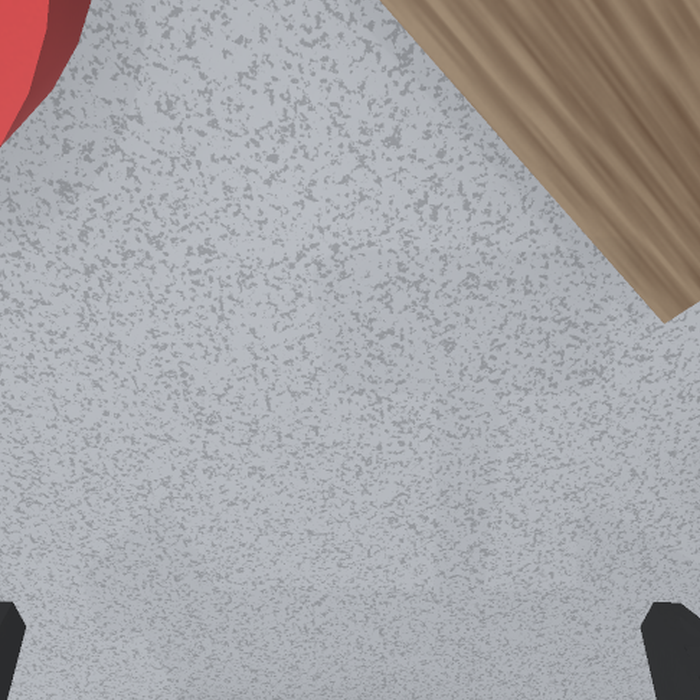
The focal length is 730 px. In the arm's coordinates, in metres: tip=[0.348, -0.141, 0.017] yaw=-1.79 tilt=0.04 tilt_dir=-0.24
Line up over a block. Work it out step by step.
Block: at (624, 118)
Where the gripper would land: (341, 391)
Error right in the picture ≈ 0.043 m
Error up in the picture ≈ 0.073 m
Picture right, in the arm's axes = (cos(yaw), sin(yaw)) = (cos(-1.79), sin(-1.79)) = (-0.217, -0.976)
Picture up, in the arm's axes = (-sin(yaw), cos(yaw)) = (0.976, -0.217)
Move = error right × picture right + error up × picture up = 0.043 × (-0.217, -0.976) + 0.073 × (0.976, -0.217) = (0.062, -0.058) m
Target = tip + move = (0.348, -0.141) + (0.062, -0.058) = (0.410, -0.199) m
Distance to move = √(0.062² + (-0.058)²) = 0.085 m
Lined up already (within 0.02 m)? 0.085 ≥ 0.02, so no
